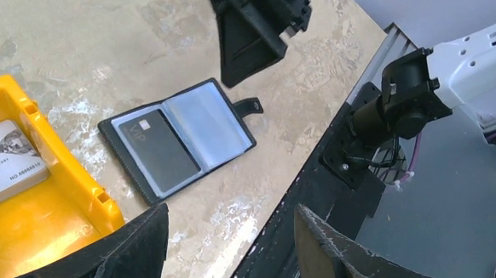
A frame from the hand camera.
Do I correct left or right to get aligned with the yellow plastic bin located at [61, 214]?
left
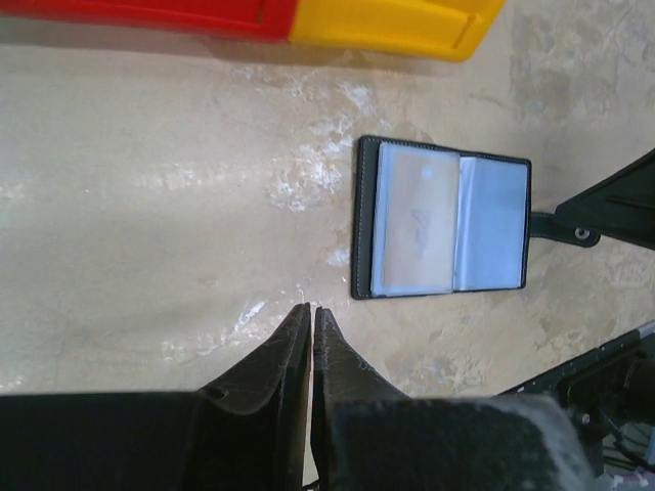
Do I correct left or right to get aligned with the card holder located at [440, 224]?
right
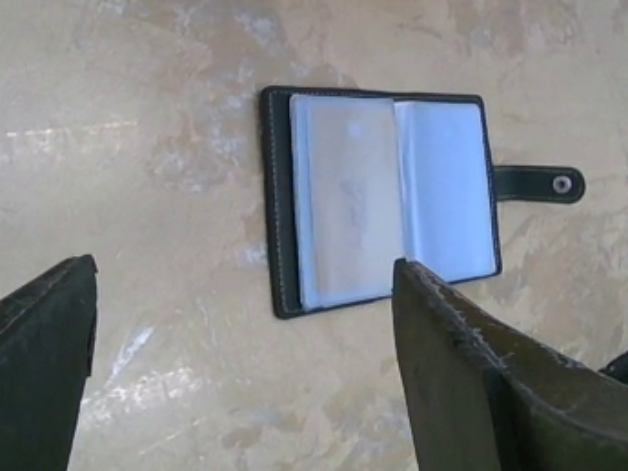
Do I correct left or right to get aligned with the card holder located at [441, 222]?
right
